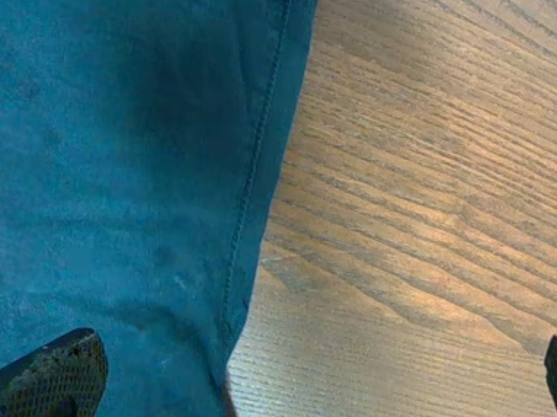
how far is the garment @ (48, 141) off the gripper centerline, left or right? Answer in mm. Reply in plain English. The side offset from the fingertips to the garment @ (48, 141) works out to 110 mm to the left.
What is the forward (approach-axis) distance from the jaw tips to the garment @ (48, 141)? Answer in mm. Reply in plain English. The forward offset of the garment @ (48, 141) from the gripper's fingertips along the gripper's pointing direction is 102 mm.
